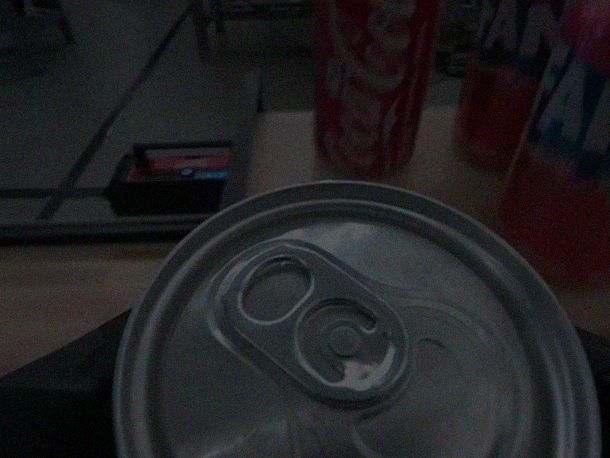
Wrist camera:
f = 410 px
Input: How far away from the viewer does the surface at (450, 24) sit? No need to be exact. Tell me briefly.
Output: Looks like 3.0 m.
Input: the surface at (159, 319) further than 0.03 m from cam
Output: yep
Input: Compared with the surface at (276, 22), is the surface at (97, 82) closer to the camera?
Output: yep
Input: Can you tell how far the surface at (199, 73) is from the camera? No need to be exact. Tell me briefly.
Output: The depth is 2.7 m.
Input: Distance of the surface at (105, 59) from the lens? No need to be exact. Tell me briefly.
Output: The surface at (105, 59) sits about 3.0 m away.
